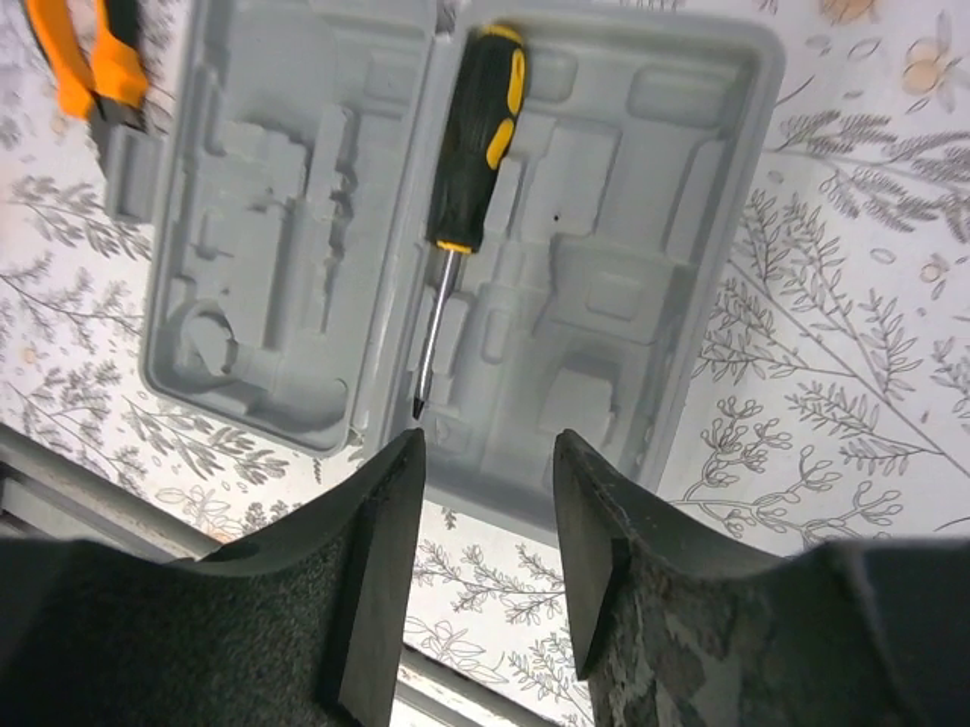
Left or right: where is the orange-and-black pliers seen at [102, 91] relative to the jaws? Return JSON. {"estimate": "left"}
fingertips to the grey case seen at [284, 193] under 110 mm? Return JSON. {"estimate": false}
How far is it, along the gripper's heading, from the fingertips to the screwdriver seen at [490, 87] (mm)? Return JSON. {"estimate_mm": 141}
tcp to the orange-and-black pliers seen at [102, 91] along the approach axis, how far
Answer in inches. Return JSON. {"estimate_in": 8.1}
